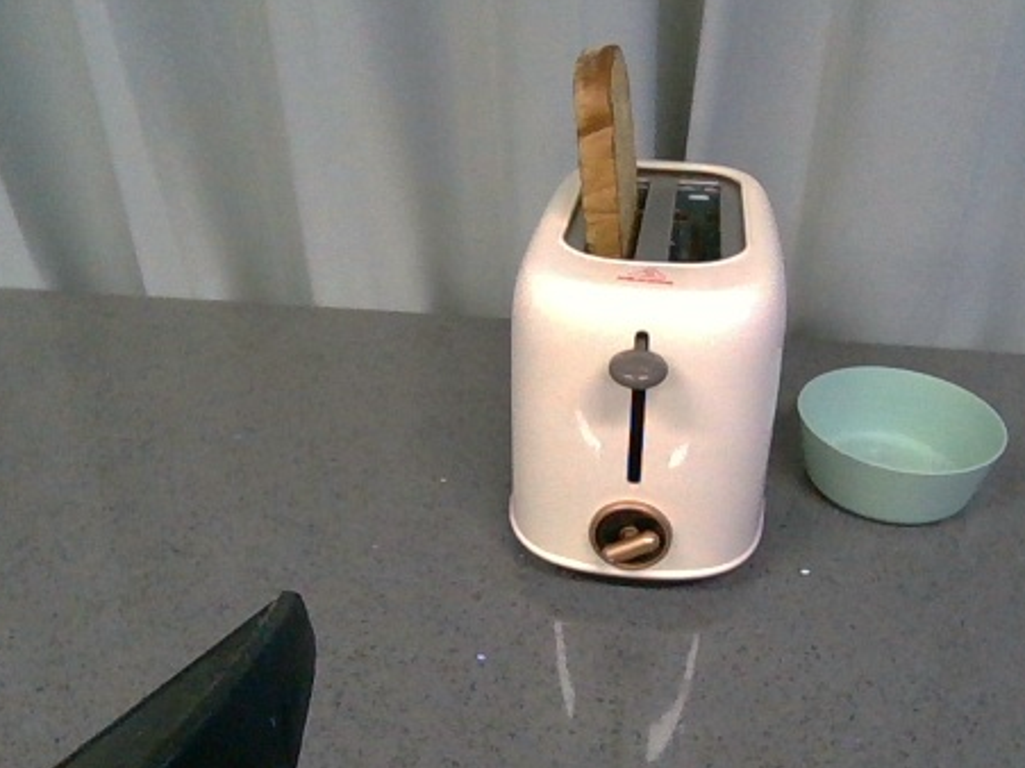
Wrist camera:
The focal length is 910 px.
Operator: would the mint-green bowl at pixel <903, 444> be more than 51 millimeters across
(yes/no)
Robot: yes
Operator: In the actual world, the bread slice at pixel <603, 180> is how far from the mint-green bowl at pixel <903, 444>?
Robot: 280 millimeters
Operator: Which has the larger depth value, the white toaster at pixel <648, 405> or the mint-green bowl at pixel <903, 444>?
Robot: the mint-green bowl
